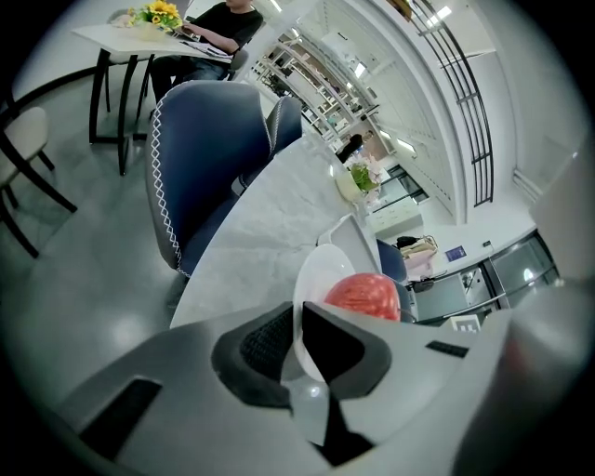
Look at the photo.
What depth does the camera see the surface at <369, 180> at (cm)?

51 centimetres

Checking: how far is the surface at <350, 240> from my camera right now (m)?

0.41 metres

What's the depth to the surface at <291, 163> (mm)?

361 millimetres

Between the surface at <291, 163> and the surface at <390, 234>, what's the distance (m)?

4.35 metres

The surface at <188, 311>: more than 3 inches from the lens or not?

yes

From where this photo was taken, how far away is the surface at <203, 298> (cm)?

12 centimetres

